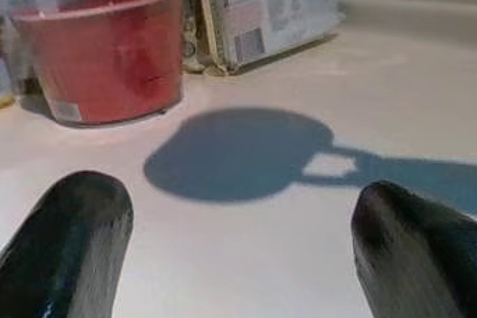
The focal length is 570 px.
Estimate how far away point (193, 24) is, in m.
0.479
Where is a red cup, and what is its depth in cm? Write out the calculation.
Location: (108, 56)
Edges: (36, 73), (180, 45)
Span in pixels = sqrt((180 - 36)^2 + (73 - 45)^2) = 147 px
Physical span ≈ 10.8 cm
Depth = focal length * physical span / span in pixels = 570 * 10.8 / 147 = 41.9 cm
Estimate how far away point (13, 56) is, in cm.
48.4
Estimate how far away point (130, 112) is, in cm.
40.9
